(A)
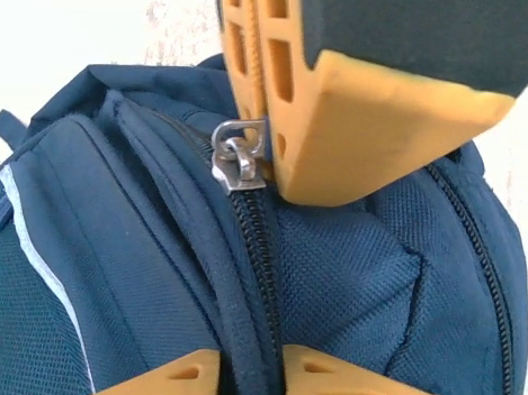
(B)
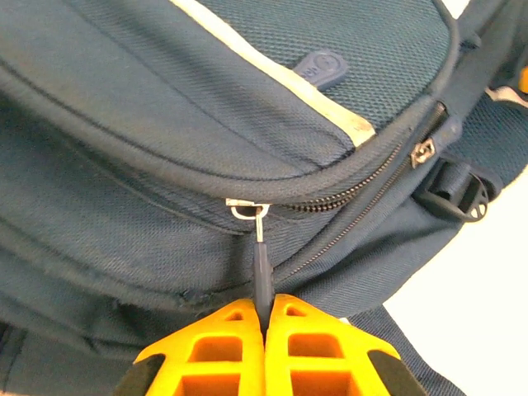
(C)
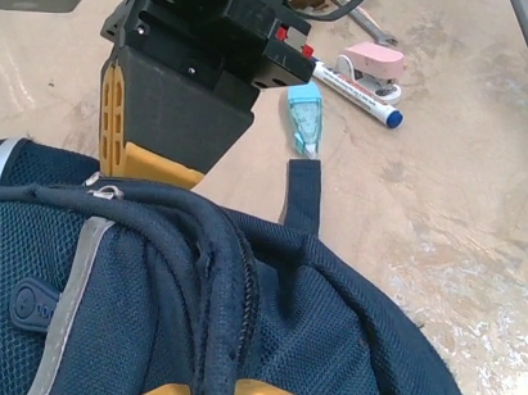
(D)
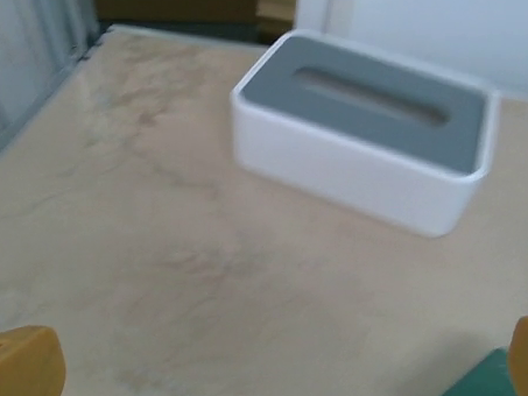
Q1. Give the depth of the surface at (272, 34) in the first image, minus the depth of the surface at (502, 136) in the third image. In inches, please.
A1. -13.3 in

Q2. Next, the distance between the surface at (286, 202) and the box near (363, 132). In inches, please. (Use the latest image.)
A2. 3.0 in

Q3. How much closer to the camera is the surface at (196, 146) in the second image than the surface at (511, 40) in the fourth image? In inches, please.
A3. 15.7 in

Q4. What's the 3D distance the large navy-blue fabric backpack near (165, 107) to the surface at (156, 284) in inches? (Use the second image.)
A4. 1.9 in

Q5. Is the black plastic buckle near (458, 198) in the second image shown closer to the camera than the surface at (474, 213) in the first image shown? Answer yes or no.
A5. No

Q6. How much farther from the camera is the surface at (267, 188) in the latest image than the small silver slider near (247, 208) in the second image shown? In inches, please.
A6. 10.0 in

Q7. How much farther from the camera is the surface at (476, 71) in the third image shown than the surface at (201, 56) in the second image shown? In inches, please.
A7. 15.4 in

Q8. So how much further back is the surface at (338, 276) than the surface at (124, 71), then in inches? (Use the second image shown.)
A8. 2.2 in

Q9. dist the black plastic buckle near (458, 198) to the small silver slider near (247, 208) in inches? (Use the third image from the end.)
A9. 5.3 in

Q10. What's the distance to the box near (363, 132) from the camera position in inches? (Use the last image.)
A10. 11.8 in

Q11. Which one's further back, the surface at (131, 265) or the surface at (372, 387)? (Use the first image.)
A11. The surface at (131, 265)

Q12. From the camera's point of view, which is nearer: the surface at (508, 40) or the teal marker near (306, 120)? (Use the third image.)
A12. The teal marker near (306, 120)

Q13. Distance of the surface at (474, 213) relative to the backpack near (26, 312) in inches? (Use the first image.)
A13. 5.6 in

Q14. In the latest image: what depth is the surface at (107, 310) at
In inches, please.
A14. 10.7 in

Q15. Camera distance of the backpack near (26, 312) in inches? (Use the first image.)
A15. 5.6 in

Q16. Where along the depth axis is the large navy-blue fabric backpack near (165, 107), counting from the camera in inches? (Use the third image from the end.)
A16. 3.0 in

